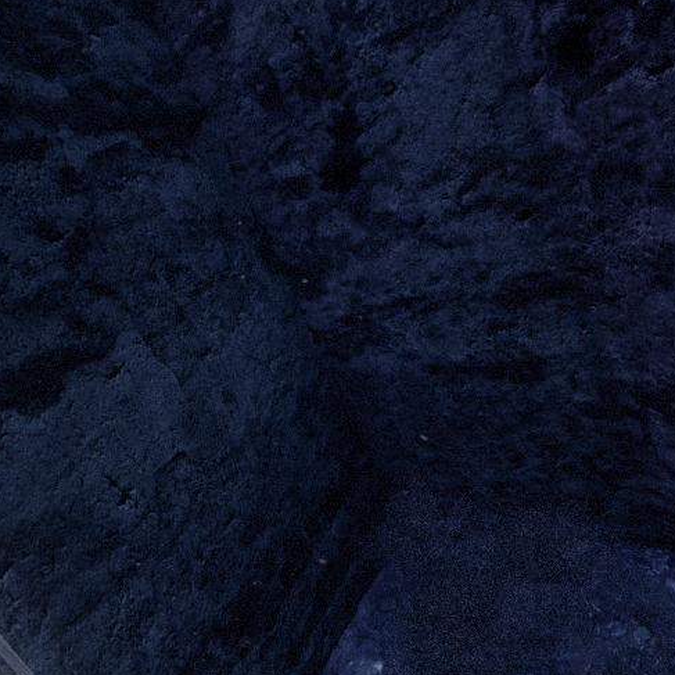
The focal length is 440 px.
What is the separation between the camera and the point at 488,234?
2.49m

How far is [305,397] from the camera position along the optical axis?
129 inches

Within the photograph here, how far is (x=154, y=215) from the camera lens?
262 cm

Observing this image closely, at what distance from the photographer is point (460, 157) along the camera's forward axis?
2.38 m

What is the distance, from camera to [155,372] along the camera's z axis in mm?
2419

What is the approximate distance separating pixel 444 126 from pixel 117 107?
1863 millimetres

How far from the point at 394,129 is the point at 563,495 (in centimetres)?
256

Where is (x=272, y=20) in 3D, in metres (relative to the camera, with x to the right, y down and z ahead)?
(-0.37, -1.81, 2.58)

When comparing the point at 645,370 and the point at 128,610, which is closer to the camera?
the point at 128,610

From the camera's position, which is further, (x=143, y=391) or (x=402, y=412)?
(x=402, y=412)

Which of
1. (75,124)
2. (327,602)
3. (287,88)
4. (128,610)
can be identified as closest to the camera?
(128,610)

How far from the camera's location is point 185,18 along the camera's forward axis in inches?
112

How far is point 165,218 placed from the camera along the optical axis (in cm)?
267

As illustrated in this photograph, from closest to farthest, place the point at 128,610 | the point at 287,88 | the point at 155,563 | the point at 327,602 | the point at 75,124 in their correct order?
the point at 128,610 → the point at 155,563 → the point at 75,124 → the point at 287,88 → the point at 327,602

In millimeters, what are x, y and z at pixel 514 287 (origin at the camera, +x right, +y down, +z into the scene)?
(1002, -279, 2539)

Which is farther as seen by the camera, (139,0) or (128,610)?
(139,0)

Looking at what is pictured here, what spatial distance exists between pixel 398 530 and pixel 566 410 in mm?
1453

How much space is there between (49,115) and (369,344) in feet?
7.57

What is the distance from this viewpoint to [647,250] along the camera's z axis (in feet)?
6.33

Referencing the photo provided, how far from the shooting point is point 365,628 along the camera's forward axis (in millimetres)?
3055

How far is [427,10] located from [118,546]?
2971 millimetres

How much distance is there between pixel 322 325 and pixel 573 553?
2187mm

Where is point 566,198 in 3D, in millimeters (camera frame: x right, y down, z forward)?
(1103, -667, 2183)
